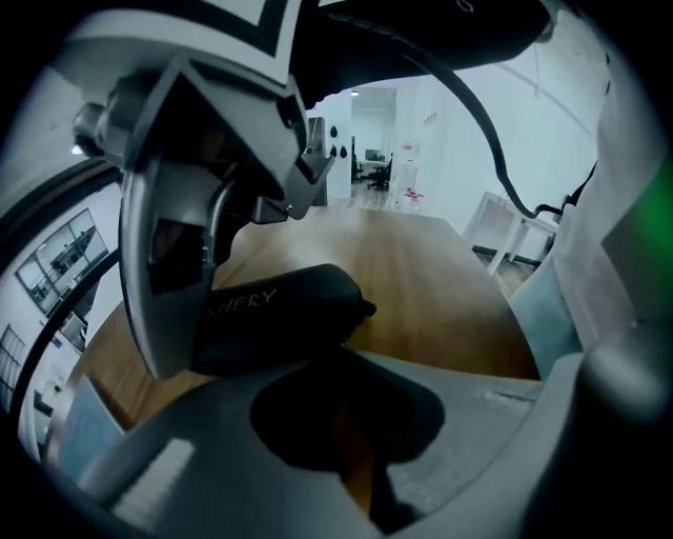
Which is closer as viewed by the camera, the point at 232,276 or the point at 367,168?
the point at 232,276

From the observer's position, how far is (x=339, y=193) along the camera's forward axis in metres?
3.42

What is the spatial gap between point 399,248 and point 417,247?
0.04 metres

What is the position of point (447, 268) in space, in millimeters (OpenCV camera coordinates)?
(159, -3, 206)

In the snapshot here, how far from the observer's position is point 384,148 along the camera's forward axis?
11.880 ft

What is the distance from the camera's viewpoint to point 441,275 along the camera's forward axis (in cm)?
19.6

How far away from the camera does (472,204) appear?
1.31 m

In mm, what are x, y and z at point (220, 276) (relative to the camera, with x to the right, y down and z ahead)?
(-168, 8, 194)

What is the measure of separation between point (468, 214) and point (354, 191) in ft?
9.97

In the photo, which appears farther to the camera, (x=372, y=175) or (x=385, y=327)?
(x=372, y=175)

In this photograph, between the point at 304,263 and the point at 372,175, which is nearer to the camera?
the point at 304,263

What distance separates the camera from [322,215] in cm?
36.7

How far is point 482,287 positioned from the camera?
174mm

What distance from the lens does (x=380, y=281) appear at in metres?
0.19

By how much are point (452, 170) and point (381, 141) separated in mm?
3347

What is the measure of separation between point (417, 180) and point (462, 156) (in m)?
0.94

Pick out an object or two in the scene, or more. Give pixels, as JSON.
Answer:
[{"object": "black glasses case", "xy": [279, 317]}]

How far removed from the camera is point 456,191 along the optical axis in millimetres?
1286
